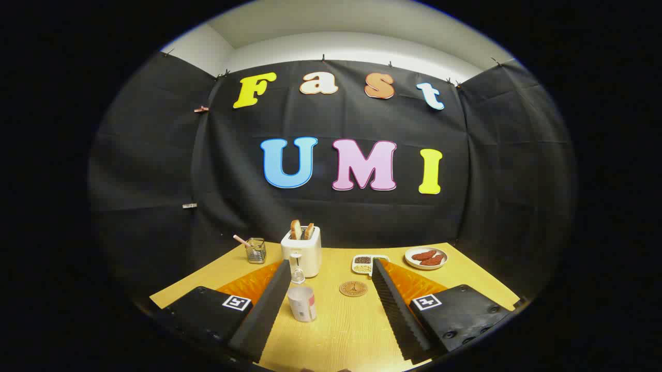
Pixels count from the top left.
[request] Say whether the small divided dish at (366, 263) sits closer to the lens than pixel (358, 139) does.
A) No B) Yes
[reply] B) Yes
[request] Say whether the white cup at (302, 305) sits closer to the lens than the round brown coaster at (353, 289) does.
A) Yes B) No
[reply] A) Yes
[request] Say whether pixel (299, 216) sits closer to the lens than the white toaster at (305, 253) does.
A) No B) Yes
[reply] A) No
